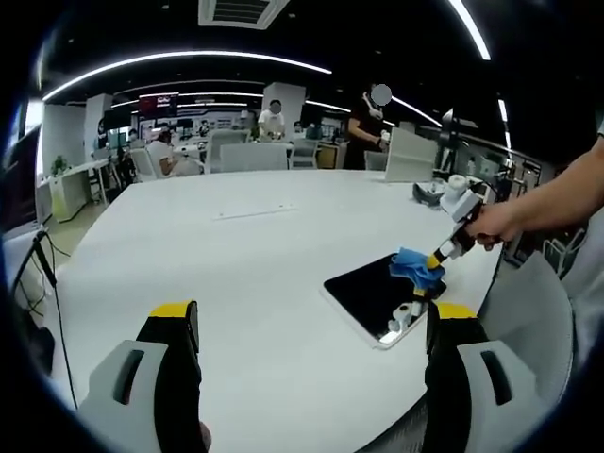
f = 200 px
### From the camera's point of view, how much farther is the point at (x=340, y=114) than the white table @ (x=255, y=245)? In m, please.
4.41

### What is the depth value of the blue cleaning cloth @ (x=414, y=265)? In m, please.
0.37

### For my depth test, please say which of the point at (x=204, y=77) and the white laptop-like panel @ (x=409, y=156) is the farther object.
point at (x=204, y=77)

